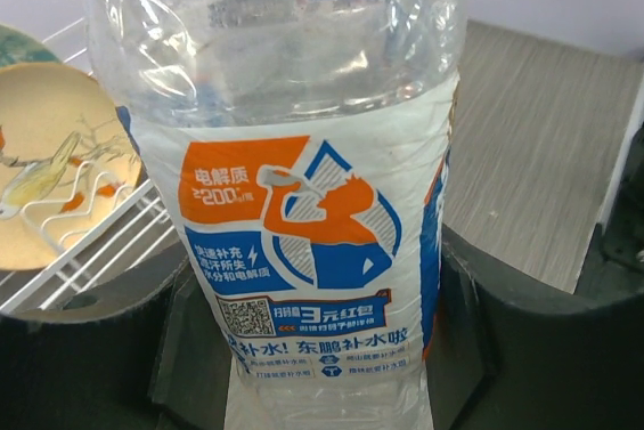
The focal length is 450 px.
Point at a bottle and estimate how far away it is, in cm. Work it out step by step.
Location: (277, 29)
Opposite edges: (144, 163), (447, 163)
Size in the image = 447 - 144 = 303 px
Actual size: about 5.2 cm
Distance = focal length * actual size / size in the image = 450 * 5.2 / 303 = 7.7 cm
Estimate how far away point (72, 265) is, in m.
0.46
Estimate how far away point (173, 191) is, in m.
0.07
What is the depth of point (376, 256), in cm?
8.2
